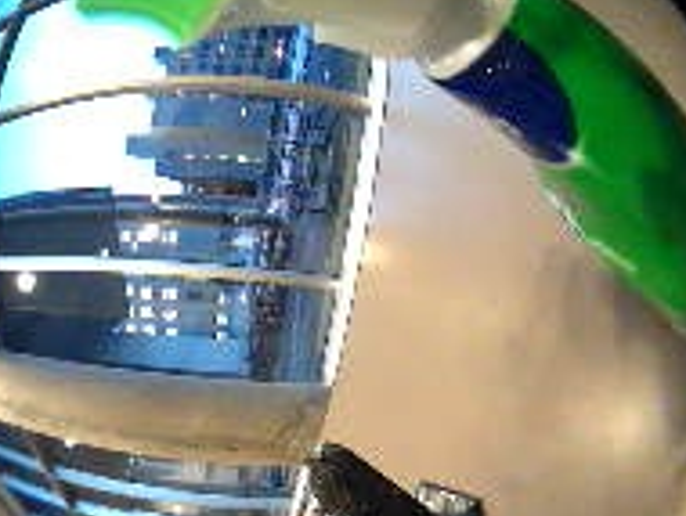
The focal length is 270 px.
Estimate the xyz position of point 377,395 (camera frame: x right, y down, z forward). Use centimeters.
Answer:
(7.1, 25.0, 46.8)

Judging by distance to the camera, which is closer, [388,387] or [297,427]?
[388,387]

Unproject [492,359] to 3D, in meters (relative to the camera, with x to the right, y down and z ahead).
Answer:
(0.160, 0.096, 0.258)

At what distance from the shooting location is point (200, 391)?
1.377m

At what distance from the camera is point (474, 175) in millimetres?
336

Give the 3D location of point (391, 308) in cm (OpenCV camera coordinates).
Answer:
(8.9, 8.8, 48.9)

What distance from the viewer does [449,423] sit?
284 mm

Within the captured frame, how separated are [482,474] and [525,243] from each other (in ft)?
0.772

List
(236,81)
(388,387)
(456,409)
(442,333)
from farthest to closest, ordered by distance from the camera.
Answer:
(236,81)
(388,387)
(442,333)
(456,409)

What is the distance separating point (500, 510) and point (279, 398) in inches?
62.61

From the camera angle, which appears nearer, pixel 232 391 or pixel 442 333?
pixel 442 333

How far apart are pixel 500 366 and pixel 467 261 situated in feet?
0.428

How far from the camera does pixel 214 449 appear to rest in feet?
3.962

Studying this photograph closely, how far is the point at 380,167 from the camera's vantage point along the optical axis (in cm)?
61.0

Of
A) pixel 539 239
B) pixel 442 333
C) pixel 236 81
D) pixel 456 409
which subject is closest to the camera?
pixel 539 239

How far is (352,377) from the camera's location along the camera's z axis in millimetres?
593

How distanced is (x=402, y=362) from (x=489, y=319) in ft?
0.609

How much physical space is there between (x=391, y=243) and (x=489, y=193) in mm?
239

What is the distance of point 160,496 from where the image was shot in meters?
1.844

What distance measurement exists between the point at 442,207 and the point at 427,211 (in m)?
0.034

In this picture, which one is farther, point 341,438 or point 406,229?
point 341,438

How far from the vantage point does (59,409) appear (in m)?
0.929

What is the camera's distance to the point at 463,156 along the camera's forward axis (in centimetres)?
35.9
